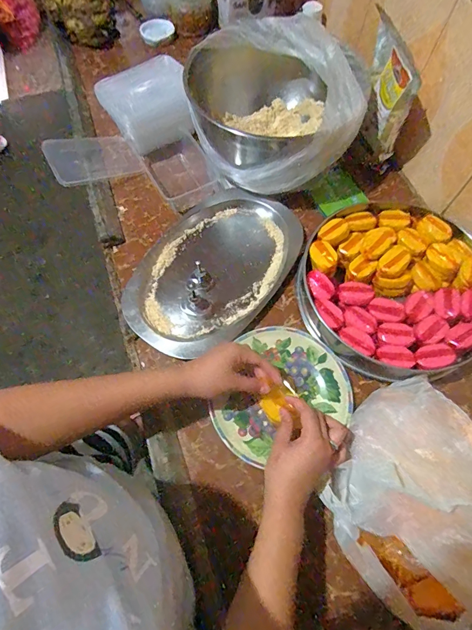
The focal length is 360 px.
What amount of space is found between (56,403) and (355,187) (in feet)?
2.04

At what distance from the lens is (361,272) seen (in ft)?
1.85

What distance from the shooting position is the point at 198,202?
2.202 feet

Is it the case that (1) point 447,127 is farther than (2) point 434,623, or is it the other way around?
(1) point 447,127

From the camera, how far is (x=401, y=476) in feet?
1.40

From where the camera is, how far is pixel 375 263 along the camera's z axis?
1.851ft

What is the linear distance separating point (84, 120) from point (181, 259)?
40.3 cm

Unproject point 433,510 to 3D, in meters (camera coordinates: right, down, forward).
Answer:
(0.226, 0.224, 0.410)

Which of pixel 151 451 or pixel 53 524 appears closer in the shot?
pixel 53 524

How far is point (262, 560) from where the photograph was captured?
37.2 cm

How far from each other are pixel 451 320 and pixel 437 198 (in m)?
0.25

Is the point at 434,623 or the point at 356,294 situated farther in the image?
the point at 356,294

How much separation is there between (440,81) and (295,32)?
0.887ft

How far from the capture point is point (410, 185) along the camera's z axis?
0.69 metres

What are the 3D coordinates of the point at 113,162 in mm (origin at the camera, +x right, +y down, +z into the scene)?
(-240, -297, 701)

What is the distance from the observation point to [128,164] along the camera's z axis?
70.8cm

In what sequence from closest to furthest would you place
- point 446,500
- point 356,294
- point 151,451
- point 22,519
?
point 22,519, point 446,500, point 151,451, point 356,294

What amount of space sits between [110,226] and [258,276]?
11.17 inches

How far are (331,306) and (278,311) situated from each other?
9.2 cm

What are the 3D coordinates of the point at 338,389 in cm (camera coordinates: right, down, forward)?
(15.2, 11.0, 52.8)

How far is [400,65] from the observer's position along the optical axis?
577mm

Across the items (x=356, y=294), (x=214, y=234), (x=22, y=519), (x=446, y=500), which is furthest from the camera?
(x=214, y=234)

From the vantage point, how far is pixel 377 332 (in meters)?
0.53
